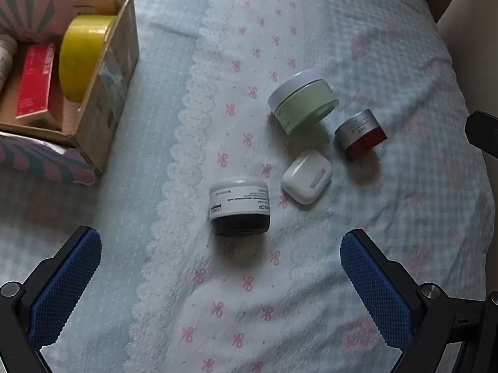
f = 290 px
To be horizontally centred in the wrist-camera photo, does the red carton @ <35, 83> need to move right or left?
Right.
Is the red carton @ <35, 83> to the right of the open cardboard box @ <111, 88> or to the left of it, in the image?
Left.
To get the yellow tape roll to the silver cap @ <358, 132>, which way does it have to go in the frame: down or up?
Down.
Starting at the white rounded earbud case @ <306, 177> in the picture, would you move down or up to reach the grey lid?
Up.
If the robot picked up the red carton @ <35, 83>, which way would it have to carry it in the image to reach the white rounded earbud case @ <306, 177>, down or up?
Down.
